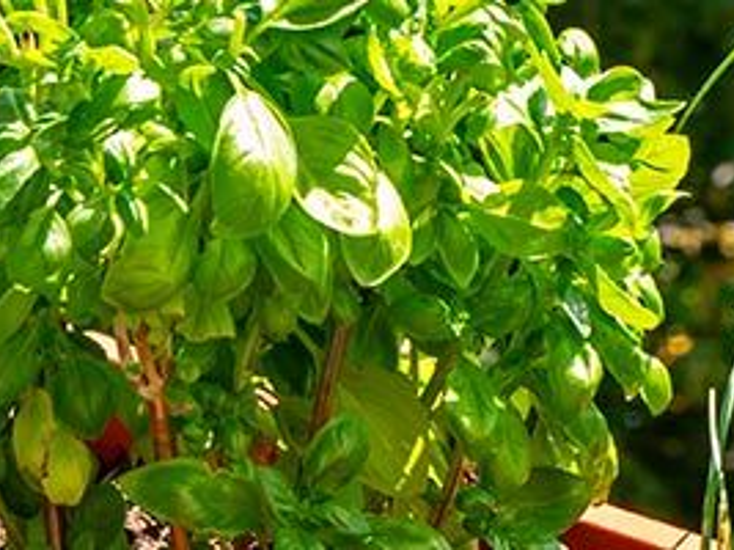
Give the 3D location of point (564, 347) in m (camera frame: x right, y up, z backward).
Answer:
(0.05, -0.02, -1.16)

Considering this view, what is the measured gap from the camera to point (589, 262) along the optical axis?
1.15m

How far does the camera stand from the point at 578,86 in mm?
1143

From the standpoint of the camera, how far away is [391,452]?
120cm

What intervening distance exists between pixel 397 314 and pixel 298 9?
3.7 inches

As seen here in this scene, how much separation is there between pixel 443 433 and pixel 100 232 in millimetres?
199

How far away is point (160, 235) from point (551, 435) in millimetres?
207

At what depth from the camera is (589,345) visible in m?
1.18

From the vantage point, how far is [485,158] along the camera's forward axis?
1.15m

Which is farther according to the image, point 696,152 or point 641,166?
point 696,152

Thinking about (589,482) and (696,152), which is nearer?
(589,482)

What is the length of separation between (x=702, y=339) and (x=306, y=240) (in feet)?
7.83

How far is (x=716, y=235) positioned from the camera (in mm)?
3397

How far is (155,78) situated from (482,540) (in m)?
0.22

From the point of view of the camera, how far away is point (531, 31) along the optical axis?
117 cm

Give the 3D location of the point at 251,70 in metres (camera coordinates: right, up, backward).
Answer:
(-0.03, 0.05, -1.12)

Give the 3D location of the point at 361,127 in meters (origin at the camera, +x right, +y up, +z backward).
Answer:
(0.00, 0.04, -1.10)

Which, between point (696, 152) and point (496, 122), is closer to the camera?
point (496, 122)

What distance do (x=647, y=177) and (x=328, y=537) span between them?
14cm

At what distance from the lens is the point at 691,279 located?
3.37 m

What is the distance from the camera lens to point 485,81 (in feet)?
3.68
